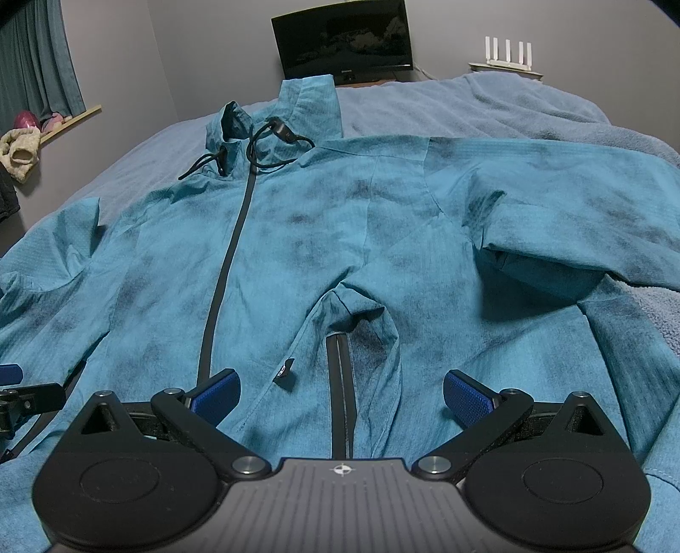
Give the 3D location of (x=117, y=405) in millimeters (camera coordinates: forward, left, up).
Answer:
(66, 64, -33)

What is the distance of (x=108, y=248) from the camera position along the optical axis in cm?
39.5

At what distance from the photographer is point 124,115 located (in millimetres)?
1684

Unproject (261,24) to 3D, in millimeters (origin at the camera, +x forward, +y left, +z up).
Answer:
(1579, 607, 1874)

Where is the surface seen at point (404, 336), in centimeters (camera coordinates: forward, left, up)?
(25.2, -4.8, -4.1)

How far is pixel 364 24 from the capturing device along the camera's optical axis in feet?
4.71

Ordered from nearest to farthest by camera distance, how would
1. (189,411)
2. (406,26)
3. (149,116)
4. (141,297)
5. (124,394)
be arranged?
(189,411), (124,394), (141,297), (406,26), (149,116)

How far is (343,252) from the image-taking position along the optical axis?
0.34 metres

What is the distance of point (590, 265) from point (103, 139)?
2611mm

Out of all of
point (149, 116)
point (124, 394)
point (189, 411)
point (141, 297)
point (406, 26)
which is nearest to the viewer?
point (189, 411)

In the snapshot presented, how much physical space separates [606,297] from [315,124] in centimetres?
55.0

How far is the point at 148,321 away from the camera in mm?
300

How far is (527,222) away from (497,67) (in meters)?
2.02

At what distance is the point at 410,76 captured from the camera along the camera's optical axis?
5.612ft

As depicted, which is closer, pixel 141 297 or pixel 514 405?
pixel 514 405

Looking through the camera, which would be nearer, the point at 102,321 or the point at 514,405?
the point at 514,405

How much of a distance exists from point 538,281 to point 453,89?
0.88m

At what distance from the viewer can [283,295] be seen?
0.31m

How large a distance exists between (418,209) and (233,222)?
25.4 cm

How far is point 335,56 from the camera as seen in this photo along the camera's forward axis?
1632 mm

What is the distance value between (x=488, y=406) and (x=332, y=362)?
17.3cm

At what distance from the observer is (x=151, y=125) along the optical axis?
6.500 feet
